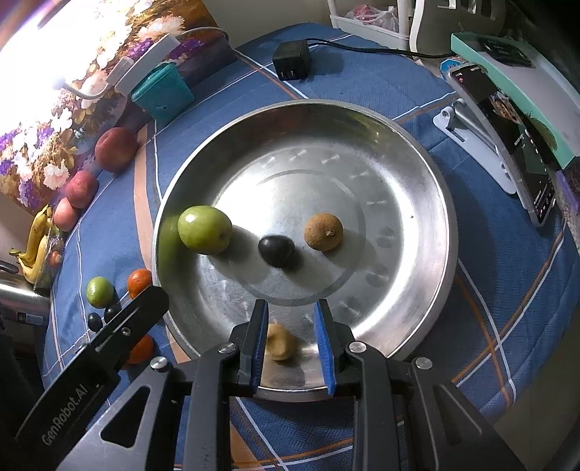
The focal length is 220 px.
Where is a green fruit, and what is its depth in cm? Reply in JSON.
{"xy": [204, 228], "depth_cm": 15.2}
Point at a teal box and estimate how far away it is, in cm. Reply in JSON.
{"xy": [162, 94], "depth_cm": 22.8}
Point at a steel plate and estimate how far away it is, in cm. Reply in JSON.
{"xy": [286, 162], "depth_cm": 19.1}
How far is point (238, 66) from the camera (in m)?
0.28
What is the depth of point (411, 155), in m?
0.13
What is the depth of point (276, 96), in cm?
22.3
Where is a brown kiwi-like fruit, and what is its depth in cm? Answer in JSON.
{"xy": [323, 229], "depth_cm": 14.1}
